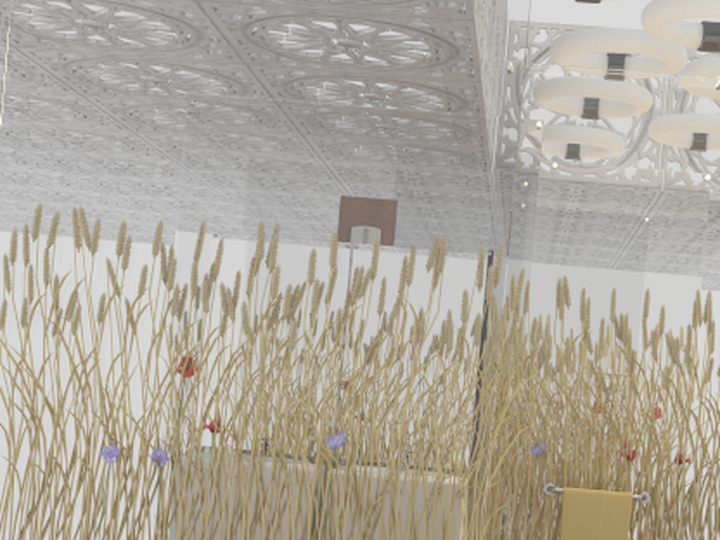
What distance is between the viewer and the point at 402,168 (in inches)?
206

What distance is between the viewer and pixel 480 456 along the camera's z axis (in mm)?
5130

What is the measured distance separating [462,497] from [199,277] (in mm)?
1167

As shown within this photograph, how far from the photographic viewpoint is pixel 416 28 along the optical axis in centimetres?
528

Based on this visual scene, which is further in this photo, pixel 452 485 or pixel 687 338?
pixel 687 338

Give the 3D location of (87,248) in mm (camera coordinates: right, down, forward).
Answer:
(-931, -70, 5329)

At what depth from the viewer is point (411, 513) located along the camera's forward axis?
16.8 feet

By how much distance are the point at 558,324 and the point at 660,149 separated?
2.75ft

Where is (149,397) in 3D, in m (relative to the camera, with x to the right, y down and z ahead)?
(-0.72, 0.44, 5.26)

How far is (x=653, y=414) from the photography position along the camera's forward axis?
6.31 m

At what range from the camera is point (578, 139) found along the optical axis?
6.44 meters

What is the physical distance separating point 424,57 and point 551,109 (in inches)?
52.3

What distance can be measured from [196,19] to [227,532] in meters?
1.75

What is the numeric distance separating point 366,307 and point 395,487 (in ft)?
2.03

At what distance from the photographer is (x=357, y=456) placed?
5173 millimetres

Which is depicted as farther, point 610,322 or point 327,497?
point 610,322

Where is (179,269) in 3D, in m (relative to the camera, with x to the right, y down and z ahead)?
(-0.62, 0.00, 5.29)

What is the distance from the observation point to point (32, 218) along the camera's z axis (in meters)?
5.36

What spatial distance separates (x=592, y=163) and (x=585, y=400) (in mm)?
987

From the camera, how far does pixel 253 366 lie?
5.24 m

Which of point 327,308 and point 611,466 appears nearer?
point 327,308
